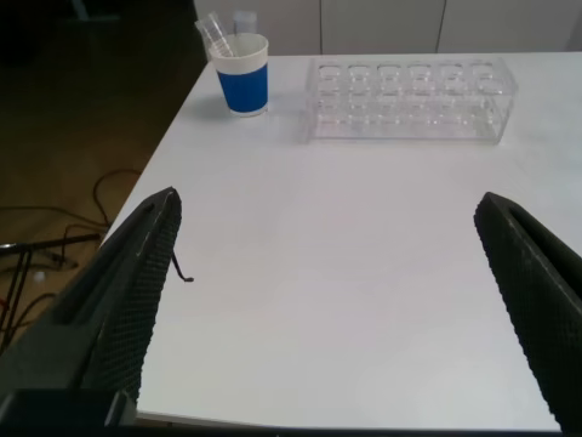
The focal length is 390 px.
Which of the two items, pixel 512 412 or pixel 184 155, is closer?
pixel 512 412

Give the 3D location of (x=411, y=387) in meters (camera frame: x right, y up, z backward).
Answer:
(0.092, -0.128, -0.296)

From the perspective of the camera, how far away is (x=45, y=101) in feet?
7.373

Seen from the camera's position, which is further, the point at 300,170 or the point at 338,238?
the point at 300,170

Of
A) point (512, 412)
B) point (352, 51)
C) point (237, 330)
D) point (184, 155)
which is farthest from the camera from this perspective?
point (352, 51)

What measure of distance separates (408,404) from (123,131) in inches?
79.43

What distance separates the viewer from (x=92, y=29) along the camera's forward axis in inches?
113.09

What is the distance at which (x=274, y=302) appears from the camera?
1.157 feet

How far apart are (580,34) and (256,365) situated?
47.42 inches

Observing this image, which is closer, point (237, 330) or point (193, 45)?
point (237, 330)

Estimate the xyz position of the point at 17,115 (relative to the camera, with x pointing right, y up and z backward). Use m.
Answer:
(-1.528, 0.573, -2.169)

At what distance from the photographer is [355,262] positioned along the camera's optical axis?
1.227 feet

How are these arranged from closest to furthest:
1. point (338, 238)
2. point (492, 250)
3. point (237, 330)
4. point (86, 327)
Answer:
1. point (86, 327)
2. point (492, 250)
3. point (237, 330)
4. point (338, 238)

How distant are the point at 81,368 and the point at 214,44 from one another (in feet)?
1.677

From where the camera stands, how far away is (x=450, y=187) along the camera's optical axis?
431 millimetres

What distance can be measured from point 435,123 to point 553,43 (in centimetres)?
88.5

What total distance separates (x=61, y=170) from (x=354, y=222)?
1808 mm

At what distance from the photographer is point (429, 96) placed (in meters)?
0.452

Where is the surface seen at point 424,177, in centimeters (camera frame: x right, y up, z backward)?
(15.2, 4.6, -44.4)

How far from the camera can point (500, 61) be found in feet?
1.496

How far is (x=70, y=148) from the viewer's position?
1.918m

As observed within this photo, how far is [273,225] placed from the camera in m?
0.415

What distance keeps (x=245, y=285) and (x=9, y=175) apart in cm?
194.9
